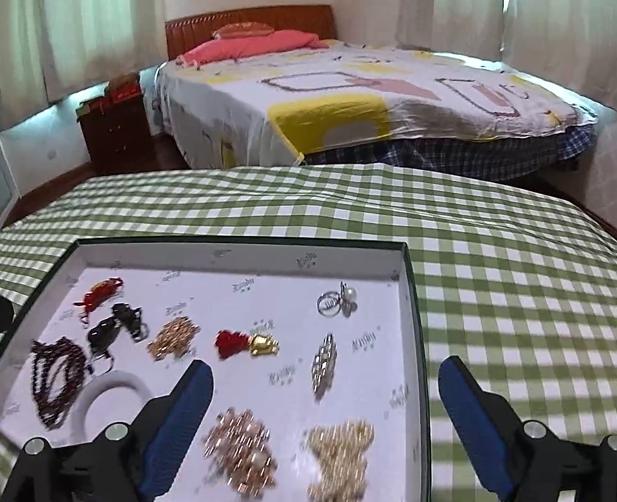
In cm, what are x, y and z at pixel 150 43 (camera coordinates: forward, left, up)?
(174.1, 111.1, 147.1)

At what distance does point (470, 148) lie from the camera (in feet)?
2.232

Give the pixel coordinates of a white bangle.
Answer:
[93,395]

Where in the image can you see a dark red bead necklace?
(56, 376)

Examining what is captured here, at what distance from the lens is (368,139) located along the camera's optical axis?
21.43 inches

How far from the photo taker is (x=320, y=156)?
1.714ft

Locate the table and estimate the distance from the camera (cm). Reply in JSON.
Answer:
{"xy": [574, 318], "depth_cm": 21.1}

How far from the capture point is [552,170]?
1244 mm

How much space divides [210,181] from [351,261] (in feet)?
0.899

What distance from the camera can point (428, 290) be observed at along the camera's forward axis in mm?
251

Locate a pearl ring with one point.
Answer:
(340,302)

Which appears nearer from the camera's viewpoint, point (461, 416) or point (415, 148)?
point (461, 416)

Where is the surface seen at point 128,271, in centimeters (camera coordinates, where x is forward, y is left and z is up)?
(29.2, 18.0, -1.7)

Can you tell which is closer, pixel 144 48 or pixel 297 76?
pixel 297 76

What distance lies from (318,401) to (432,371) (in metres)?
0.078

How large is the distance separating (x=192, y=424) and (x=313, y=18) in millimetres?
2960

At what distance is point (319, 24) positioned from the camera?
2.297 m

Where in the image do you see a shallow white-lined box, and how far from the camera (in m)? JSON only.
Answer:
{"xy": [250, 249], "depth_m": 0.265}

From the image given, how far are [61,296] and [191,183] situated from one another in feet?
0.787

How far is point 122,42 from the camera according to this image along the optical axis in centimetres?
164.8

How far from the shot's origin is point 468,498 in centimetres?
12.4

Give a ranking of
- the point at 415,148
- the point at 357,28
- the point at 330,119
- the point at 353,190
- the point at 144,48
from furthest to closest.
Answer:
the point at 357,28 → the point at 144,48 → the point at 415,148 → the point at 330,119 → the point at 353,190

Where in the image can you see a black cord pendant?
(114, 326)
